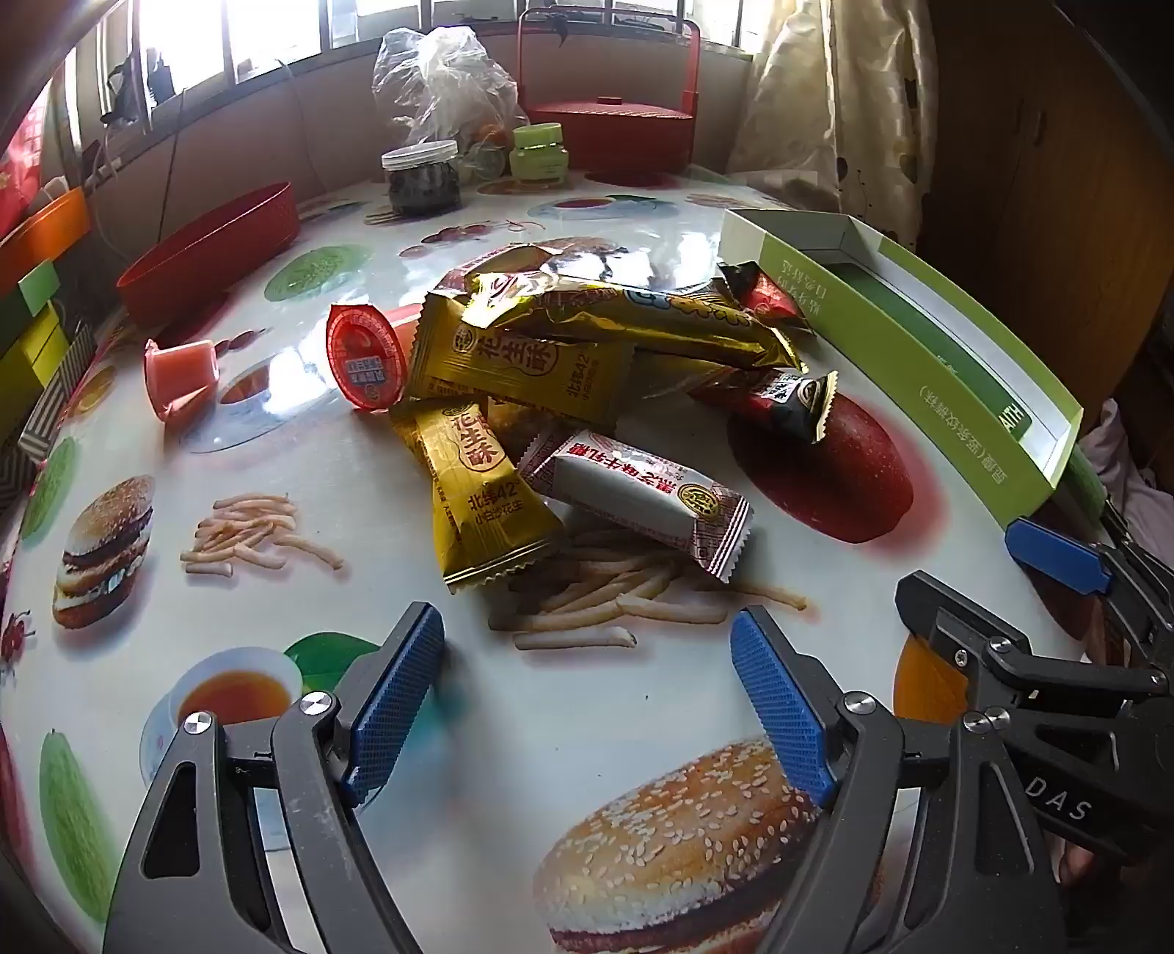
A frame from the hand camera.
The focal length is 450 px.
> If they were matching objects, which would take up fewer pixels in this wrist-camera shot, the dark jar at [422, 180] or the white-and-red packet at [646, 500]?
The dark jar.
> Which direction, left or right as seen in the image, should the white-and-red packet at [646, 500] be nudged to get it farther from the dark jar at [422, 180]?
Right.
> Suppose a haze effect is added that grows stronger toward the top of the picture; which of the white-and-red packet at [646, 500] or the green jar at [539, 150] looks hazier?
The green jar.
